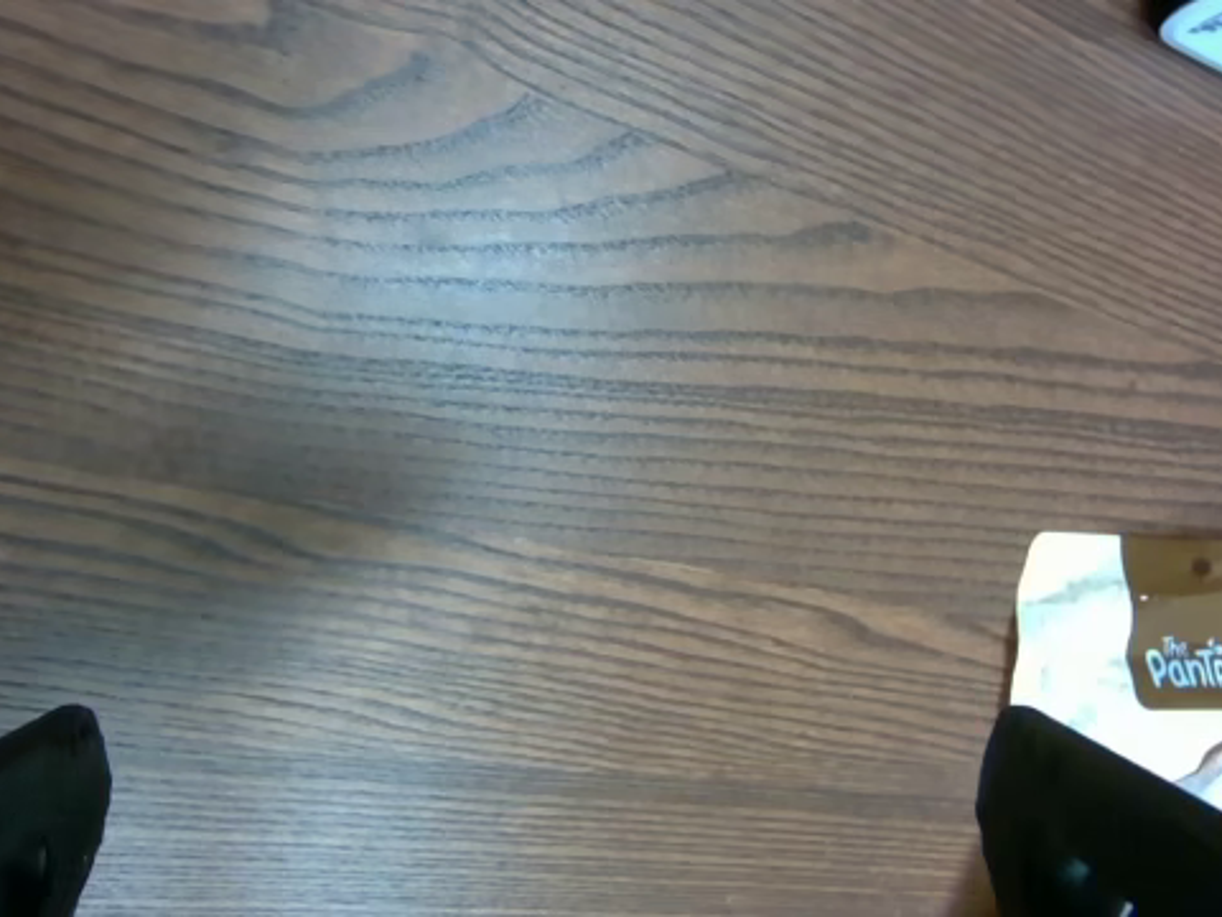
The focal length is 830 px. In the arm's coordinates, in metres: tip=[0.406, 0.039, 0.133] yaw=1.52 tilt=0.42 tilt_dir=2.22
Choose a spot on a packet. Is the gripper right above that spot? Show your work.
Packet: pixel (1174, 625)
Where the gripper would land: (361, 488)
Error right in the image: about 0.310 m
Error up in the image: about -0.072 m
Image right, in the arm's axes = (cos(yaw), sin(yaw)) = (cos(1.52), sin(1.52)) = (0.051, 0.999)
Image up, in the arm's axes = (-sin(yaw), cos(yaw)) = (-0.999, 0.051)
Move = error right * image right + error up * image up = 0.310 * (0.051, 0.999) + (-0.072) * (-0.999, 0.051) = (0.088, 0.306) m
Goal = tip + move = (0.406, 0.039) + (0.088, 0.306) = (0.494, 0.345) m
Distance to move = sqrt(0.088^2 + 0.306^2) = 0.318 m
Lined up (within 0.02 m)? 0.318 >= 0.02, so no
